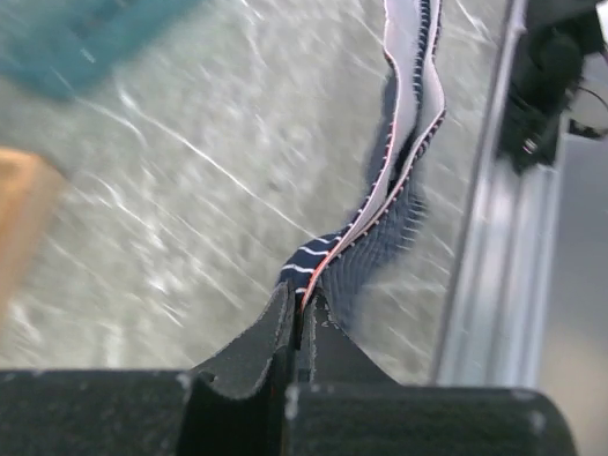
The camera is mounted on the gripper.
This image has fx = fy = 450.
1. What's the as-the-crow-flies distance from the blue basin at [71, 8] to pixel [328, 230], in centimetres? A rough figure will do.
Approximately 50 cm
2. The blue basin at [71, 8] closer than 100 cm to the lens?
Yes
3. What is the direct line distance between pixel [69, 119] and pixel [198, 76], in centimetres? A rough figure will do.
Approximately 17 cm
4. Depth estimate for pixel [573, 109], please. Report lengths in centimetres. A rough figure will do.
Approximately 53 cm
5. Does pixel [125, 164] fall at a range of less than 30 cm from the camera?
No
